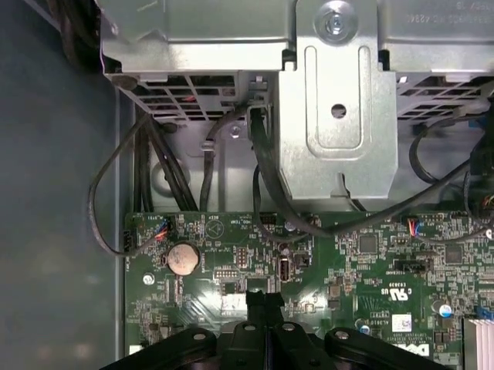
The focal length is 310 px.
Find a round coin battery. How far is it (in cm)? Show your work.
Pixel: (184, 257)
Edge pixels: (171, 270), (194, 247)
Apparent span = sqrt((194 - 171)**2 + (270 - 247)**2) = 33 px
Actual span ~ 2.2 cm
Distance from the camera = focal length * actual span / apparent span = 310 * 2.2 / 33 = 20.7 cm
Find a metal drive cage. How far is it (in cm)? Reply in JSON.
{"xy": [340, 116], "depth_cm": 12.5}
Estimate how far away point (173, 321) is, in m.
0.204
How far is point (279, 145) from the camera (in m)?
0.126
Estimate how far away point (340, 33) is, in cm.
12.5
